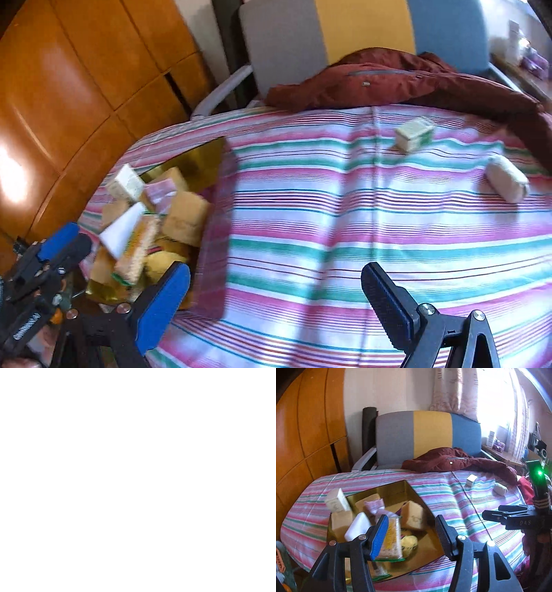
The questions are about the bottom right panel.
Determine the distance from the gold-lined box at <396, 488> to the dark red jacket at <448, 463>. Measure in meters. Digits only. 0.280
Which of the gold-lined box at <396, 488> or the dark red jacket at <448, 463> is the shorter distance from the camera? gold-lined box
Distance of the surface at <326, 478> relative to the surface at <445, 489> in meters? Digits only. 0.692
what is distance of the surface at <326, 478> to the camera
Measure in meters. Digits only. 0.517
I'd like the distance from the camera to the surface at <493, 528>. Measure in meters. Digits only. 0.241
